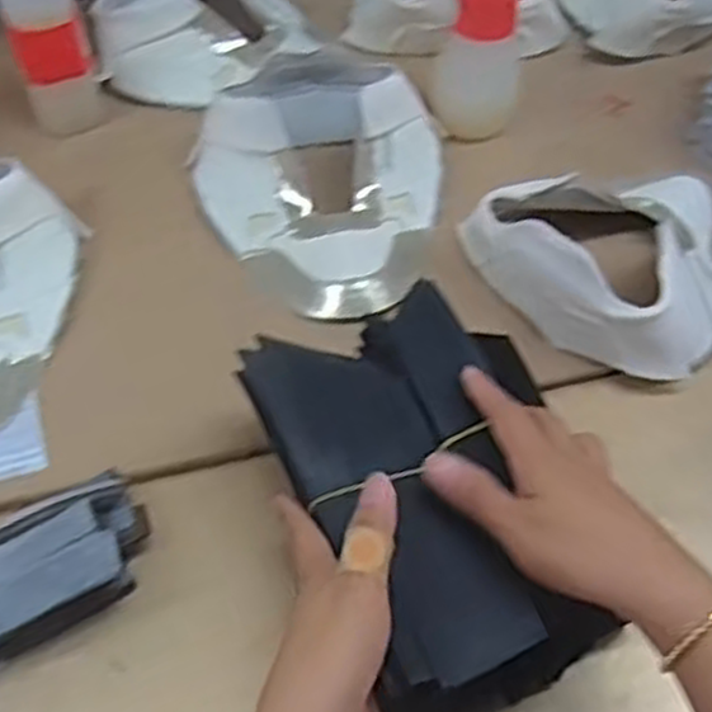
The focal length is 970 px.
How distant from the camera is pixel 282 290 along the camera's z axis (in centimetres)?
66.5

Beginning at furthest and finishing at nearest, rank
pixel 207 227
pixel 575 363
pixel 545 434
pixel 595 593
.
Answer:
pixel 207 227, pixel 575 363, pixel 545 434, pixel 595 593

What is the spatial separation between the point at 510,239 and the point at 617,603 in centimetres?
27.8

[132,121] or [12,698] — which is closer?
[12,698]

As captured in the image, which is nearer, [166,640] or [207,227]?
[166,640]

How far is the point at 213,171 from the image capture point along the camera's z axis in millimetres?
707

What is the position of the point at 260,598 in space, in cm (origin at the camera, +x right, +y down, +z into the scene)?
(-5.3, 13.4, 54.2)

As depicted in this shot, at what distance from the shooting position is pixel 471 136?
2.526 ft

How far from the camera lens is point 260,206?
27.29 inches

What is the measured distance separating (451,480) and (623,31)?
519mm

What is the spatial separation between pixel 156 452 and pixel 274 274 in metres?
0.152

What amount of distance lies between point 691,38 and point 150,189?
510 mm

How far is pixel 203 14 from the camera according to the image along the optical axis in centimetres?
79.1

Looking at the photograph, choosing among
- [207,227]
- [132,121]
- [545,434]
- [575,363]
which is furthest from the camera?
[132,121]

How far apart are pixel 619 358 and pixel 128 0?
0.484m

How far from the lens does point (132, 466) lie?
590 millimetres

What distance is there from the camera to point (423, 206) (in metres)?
0.718

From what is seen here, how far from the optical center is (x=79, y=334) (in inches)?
25.39

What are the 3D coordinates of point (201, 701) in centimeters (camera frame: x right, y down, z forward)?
(-8.0, 17.8, 50.7)

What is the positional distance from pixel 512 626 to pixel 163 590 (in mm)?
205

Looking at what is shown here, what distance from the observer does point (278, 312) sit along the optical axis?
2.155 ft

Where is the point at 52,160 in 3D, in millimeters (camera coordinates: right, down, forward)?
(-233, -150, 748)

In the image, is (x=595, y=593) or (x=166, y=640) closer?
(x=595, y=593)
